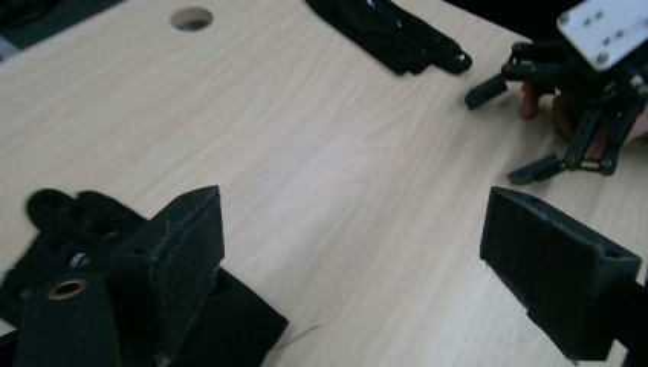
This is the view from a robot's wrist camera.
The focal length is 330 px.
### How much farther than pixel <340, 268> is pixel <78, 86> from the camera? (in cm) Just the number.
7.2

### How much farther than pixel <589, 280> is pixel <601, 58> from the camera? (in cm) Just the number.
17.3

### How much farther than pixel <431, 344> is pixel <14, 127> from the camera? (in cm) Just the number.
6.3

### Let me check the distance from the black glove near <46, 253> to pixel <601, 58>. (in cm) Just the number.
41.4

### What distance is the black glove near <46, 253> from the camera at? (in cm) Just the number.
22.7

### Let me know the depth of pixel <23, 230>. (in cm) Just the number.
24.9

